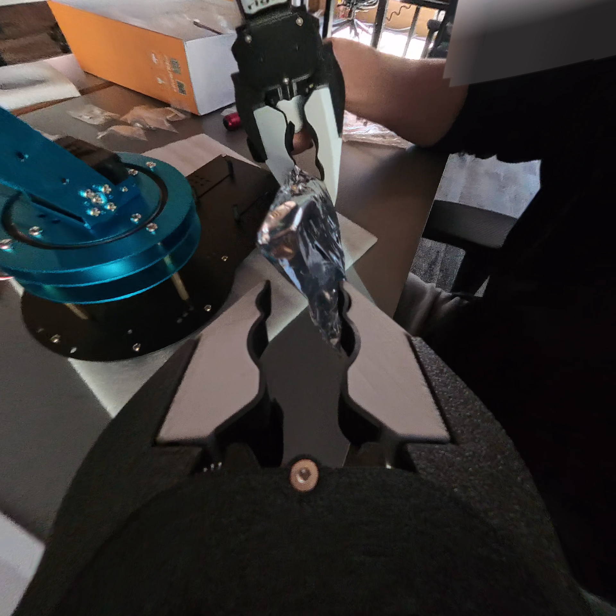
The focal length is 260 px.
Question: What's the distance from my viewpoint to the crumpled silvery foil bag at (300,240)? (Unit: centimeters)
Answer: 13.5

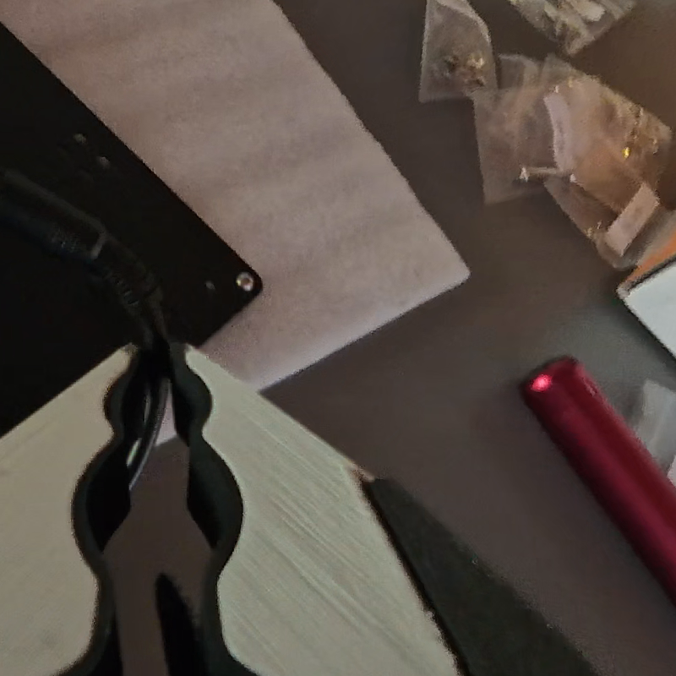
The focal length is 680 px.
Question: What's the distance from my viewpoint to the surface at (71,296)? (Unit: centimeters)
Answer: 17.8

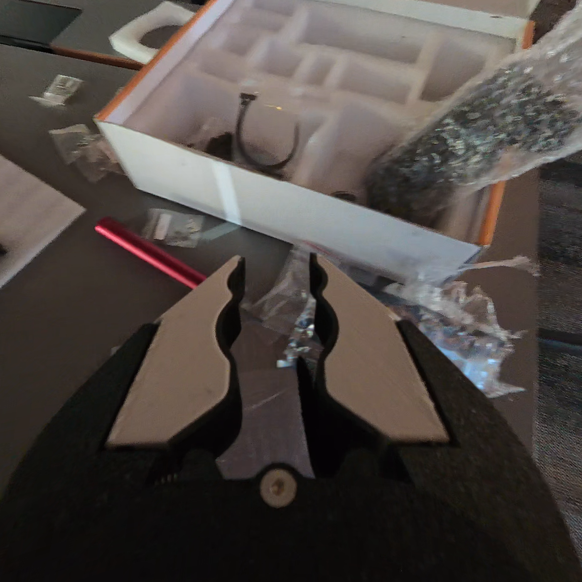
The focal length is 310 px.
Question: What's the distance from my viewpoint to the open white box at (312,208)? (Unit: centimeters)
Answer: 25.1

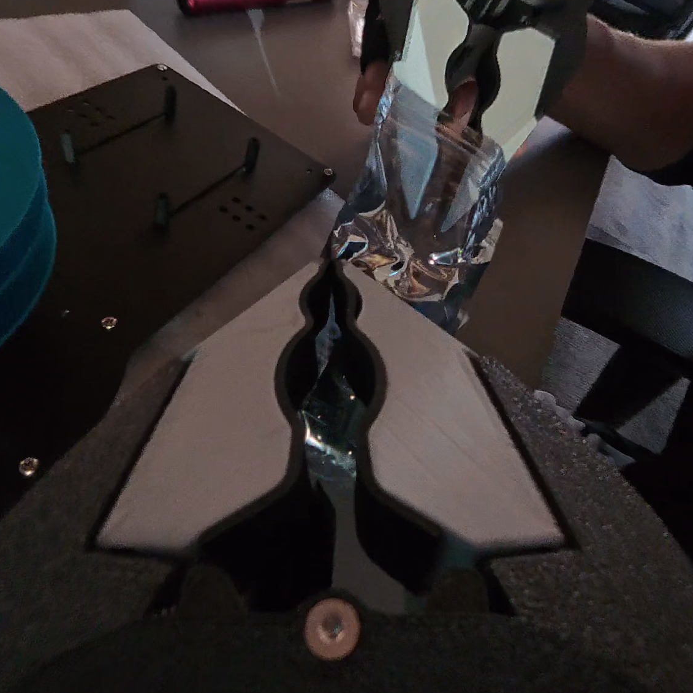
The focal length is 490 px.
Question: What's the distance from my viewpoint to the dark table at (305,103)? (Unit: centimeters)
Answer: 32.5

